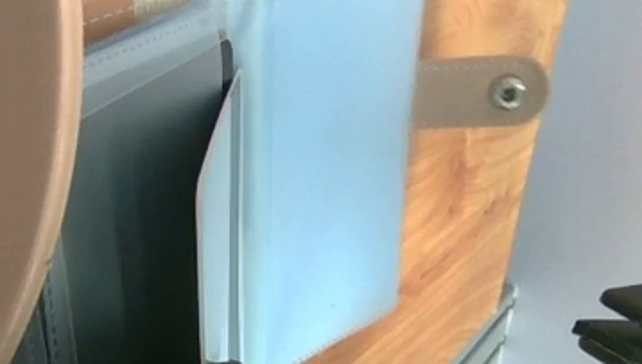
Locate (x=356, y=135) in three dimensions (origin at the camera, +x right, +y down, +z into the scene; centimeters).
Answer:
(0.8, -1.2, 21.0)

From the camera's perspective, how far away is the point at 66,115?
0.226ft

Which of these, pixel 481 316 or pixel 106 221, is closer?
pixel 106 221

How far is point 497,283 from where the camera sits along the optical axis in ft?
1.627

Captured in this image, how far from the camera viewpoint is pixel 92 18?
0.404ft

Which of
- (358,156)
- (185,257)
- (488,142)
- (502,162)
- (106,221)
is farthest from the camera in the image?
(502,162)

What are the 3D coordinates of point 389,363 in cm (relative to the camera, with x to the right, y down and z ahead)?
(2.8, 7.6, 32.4)

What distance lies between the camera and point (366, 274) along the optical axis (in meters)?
0.234

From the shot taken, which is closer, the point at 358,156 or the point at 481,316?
the point at 358,156

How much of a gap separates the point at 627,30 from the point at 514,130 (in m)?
0.141

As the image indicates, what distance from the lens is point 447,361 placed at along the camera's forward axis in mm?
421

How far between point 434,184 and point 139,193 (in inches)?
7.92

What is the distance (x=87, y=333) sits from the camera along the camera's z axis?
12.8 cm

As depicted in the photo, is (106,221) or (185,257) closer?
(106,221)

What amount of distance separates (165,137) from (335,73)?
0.065m

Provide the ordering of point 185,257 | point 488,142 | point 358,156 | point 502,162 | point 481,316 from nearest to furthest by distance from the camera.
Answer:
1. point 185,257
2. point 358,156
3. point 488,142
4. point 502,162
5. point 481,316

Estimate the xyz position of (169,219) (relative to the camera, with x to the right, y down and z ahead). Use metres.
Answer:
(-0.029, 0.007, 0.146)

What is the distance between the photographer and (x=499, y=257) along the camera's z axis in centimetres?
48.2

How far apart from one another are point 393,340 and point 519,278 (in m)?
0.285

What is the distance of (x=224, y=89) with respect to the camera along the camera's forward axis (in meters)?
0.156

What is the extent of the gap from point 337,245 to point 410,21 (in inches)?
2.57

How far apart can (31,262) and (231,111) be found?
0.093m

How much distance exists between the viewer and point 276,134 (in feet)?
0.582
